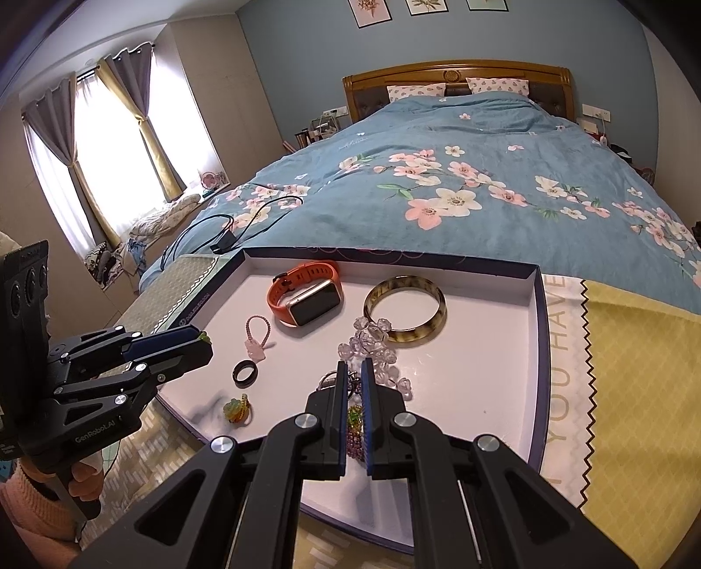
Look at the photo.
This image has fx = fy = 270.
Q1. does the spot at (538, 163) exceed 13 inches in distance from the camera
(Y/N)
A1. Y

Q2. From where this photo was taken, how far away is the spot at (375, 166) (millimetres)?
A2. about 588 millimetres

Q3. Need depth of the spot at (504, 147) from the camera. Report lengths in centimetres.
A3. about 71.5 centimetres

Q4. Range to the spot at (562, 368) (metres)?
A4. about 0.133 metres

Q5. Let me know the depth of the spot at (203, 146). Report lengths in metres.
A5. about 1.889 metres

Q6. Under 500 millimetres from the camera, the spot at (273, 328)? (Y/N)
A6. Y

